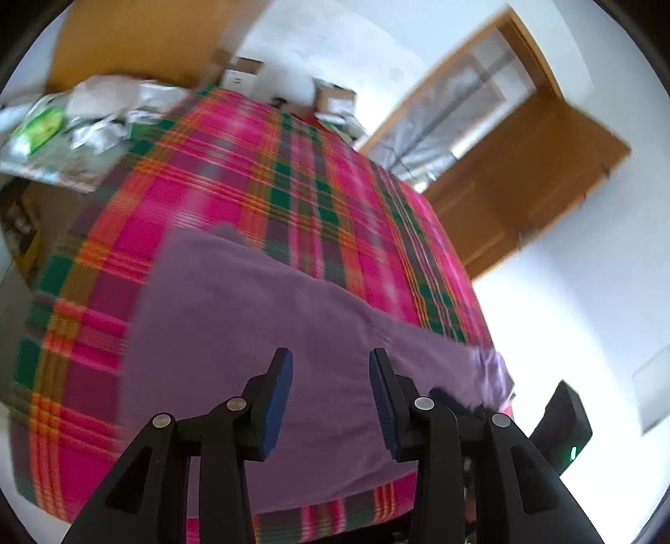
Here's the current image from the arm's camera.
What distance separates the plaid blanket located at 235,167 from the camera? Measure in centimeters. Maybe 30.7 cm.
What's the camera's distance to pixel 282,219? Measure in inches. It's about 12.1 in away.
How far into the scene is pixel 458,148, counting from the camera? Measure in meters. Roughly 1.754 m from the viewpoint.
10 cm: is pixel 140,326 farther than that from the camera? Yes
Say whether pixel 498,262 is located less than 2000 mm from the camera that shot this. Yes
